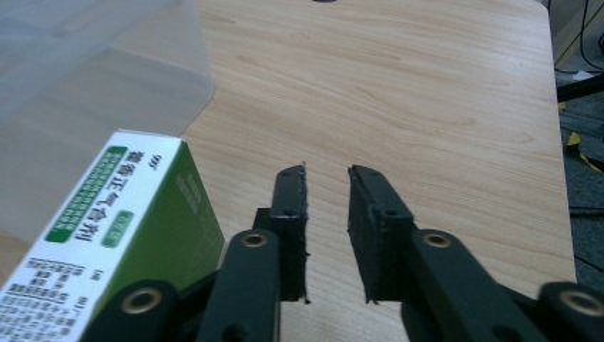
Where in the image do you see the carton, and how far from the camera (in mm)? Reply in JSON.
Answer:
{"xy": [121, 220], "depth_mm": 90}

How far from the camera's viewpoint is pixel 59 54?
0.439 ft

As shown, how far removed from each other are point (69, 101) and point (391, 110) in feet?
0.697

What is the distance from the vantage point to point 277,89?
0.267 meters

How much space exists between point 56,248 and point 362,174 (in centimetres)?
9.1

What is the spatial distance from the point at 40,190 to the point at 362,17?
1.059 feet

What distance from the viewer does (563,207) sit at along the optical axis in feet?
0.657

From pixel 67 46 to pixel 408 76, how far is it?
0.247 m

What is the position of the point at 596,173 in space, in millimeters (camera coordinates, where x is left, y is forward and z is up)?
(-908, 949, -8)

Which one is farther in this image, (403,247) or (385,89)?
(385,89)

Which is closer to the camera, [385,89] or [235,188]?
[235,188]

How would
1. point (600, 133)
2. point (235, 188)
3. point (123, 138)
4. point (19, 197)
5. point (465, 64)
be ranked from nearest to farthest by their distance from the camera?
1. point (123, 138)
2. point (19, 197)
3. point (235, 188)
4. point (465, 64)
5. point (600, 133)

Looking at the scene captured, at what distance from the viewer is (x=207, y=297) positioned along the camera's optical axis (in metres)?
0.066

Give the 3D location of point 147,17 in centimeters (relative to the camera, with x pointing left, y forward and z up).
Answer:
(8.5, 17.0, 8.5)

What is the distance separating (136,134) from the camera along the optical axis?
0.110 metres

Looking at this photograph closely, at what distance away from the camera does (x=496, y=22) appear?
336 millimetres

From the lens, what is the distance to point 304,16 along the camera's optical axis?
1.112ft

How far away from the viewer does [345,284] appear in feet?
0.559
